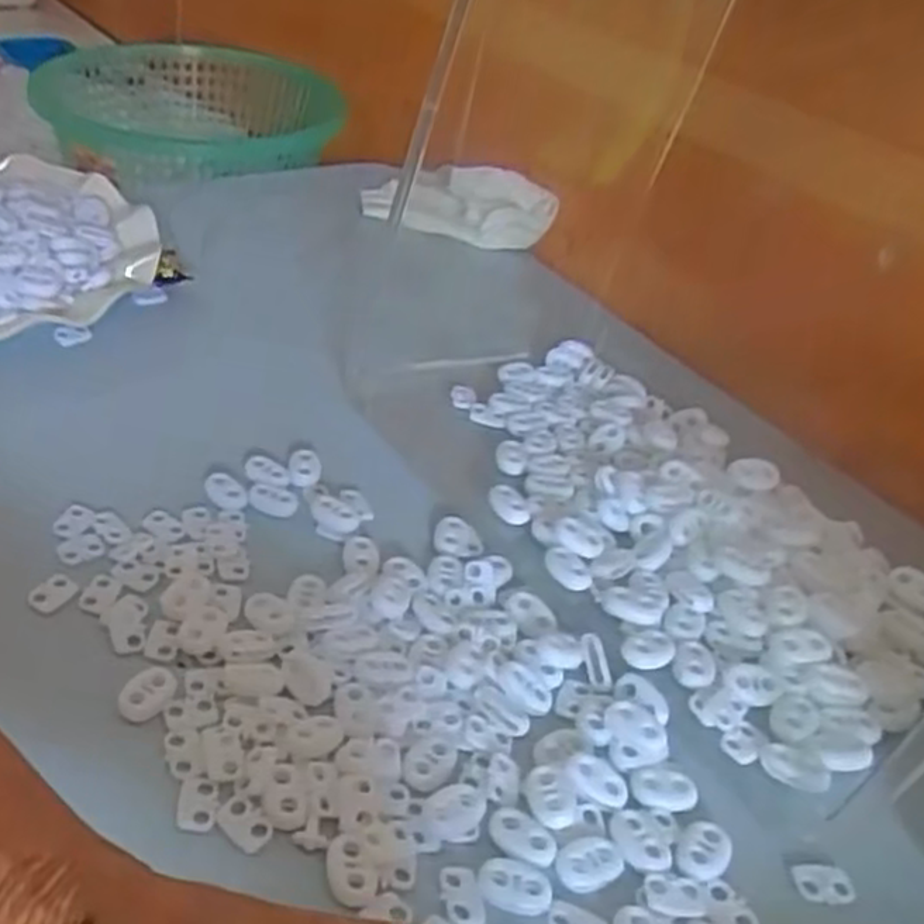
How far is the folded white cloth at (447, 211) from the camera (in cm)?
64.3
